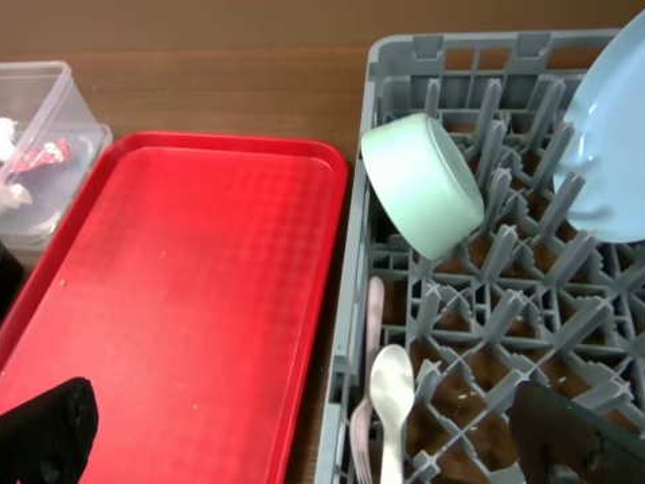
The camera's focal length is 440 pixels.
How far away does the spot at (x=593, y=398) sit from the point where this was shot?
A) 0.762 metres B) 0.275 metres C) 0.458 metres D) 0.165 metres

B

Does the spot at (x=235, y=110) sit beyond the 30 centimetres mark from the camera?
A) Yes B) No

A

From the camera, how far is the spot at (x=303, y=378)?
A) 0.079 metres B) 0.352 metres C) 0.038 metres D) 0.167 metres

B

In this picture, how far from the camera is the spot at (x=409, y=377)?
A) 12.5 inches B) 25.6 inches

A

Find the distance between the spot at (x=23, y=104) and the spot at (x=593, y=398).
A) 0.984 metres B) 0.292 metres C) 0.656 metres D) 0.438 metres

C

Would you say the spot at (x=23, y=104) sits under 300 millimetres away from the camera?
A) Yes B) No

B

